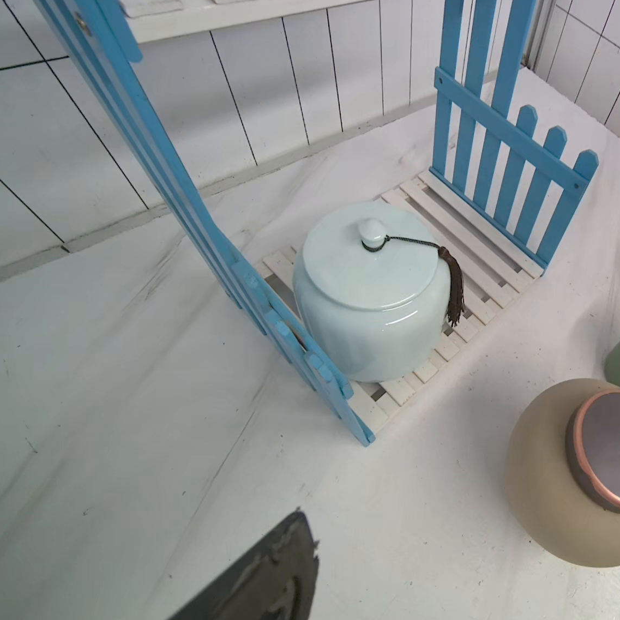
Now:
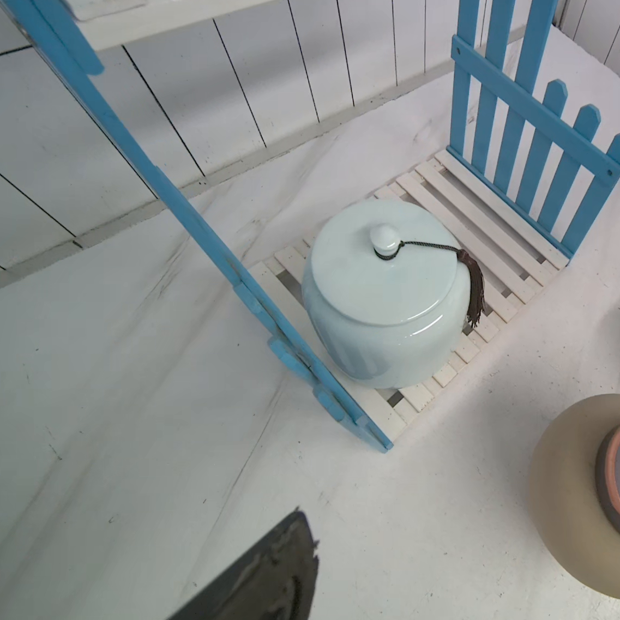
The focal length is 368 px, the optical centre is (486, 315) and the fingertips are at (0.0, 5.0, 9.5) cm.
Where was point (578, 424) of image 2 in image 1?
[550, 403]
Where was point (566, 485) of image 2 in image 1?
[539, 457]
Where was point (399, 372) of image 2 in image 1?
[382, 362]
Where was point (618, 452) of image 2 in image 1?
[585, 420]
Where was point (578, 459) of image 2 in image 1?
[549, 432]
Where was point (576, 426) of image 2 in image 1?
[548, 405]
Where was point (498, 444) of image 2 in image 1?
[478, 439]
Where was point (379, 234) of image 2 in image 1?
[367, 227]
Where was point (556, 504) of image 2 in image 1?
[530, 480]
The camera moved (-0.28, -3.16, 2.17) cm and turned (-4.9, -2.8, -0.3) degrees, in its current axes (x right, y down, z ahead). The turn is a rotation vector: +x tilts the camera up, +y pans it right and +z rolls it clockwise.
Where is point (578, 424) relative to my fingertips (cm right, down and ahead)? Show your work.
Same point in image 1: (550, 403)
Lens distortion: small
With the camera's turn undone = (550, 403) rotated by (4.9, 2.8, 0.3) degrees = (567, 371)
Disparity in y = 371 − 424 = -53 px
Pixels from centre = 371 − 315 = 56 px
Depth = (focal length × move down − pixels from centre × move ahead) ÷ disparity = (368 × (-3.16) − 56 × 2.17) ÷ (-53) = (-1162.88 − 121.52) ÷ (-53) = -1284.4 ÷ (-53) = 24.2 cm
Right of the camera ≈ 6.0 cm
Down from the camera ≈ 6.7 cm
Offset = (right, down, depth) − fingertips = (6.0, 6.7, 24.2) − (0.0, 5.0, 9.5) = (6.0, 1.7, 14.7) cm
Is that point where the fingertips would close? no
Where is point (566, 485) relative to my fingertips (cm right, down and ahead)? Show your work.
Same point in image 1: (539, 457)
Lens distortion: small
With the camera's turn undone = (539, 457) rotated by (4.9, 2.8, 0.3) degrees = (555, 423)
Disparity in y = 423 − 485 = -62 px
Pixels from centre = 423 − 315 = 108 px
Depth = (focal length × move down − pixels from centre × move ahead) ÷ disparity = (368 × (-3.16) − 108 × 2.17) ÷ (-62) = (-1162.88 − 234.36) ÷ (-62) = -1397.24 ÷ (-62) = 22.5 cm
Right of the camera ≈ 4.8 cm
Down from the camera ≈ 9.7 cm
Offset = (right, down, depth) − fingertips = (4.8, 9.7, 22.5) − (0.0, 5.0, 9.5) = (4.8, 4.7, 13.0) cm
Is that point where the fingertips would close? no
